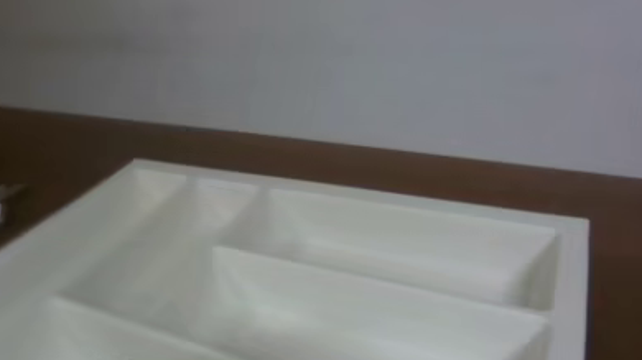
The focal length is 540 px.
Of the spot at (120,290) and the spot at (441,165), the one in front from the camera's view is the spot at (120,290).
Of the spot at (522,89) and the spot at (270,239), the one with the larger depth is the spot at (522,89).
The segment joining the spot at (270,239) and the spot at (66,135) has a length of 0.473 m.
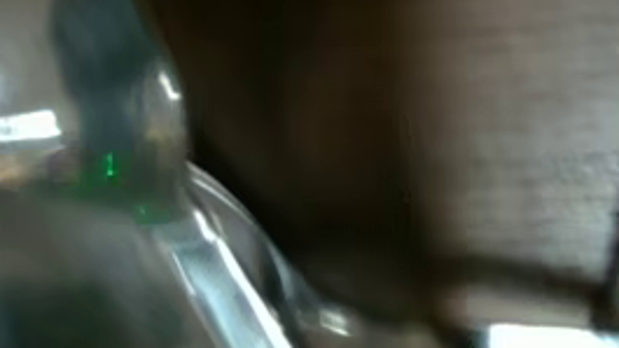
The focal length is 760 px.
The segment joining the spot at (594,288) and the spot at (617,96) has a length of 0.026 m.
